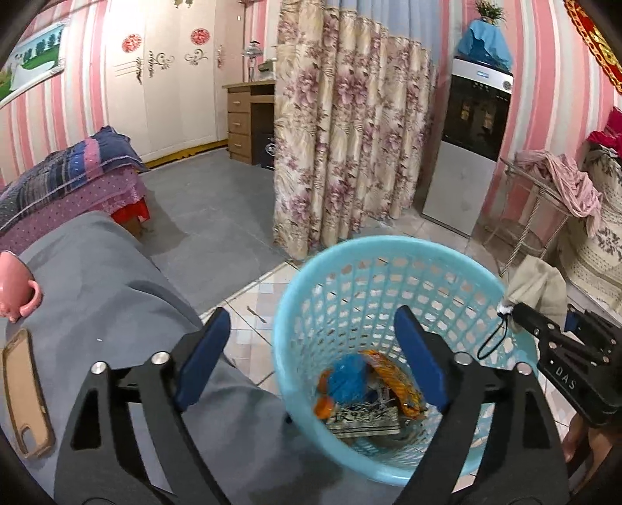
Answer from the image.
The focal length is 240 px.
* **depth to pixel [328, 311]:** 27 cm
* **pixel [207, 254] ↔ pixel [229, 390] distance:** 95 cm
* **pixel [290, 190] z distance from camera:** 75 cm
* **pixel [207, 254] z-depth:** 100 cm
